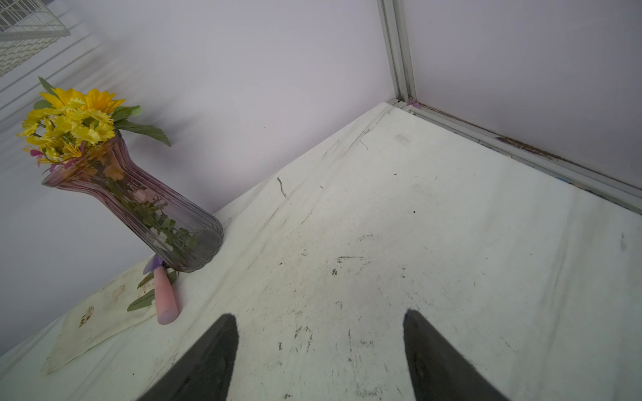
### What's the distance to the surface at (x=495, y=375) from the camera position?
About 17.0 centimetres.

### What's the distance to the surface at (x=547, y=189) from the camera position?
About 23.8 centimetres.

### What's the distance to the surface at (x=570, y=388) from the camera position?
About 15.2 centimetres.

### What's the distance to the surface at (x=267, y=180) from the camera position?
About 48.1 centimetres.

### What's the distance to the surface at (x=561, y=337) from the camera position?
About 16.8 centimetres.

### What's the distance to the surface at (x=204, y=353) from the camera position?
About 7.1 centimetres.

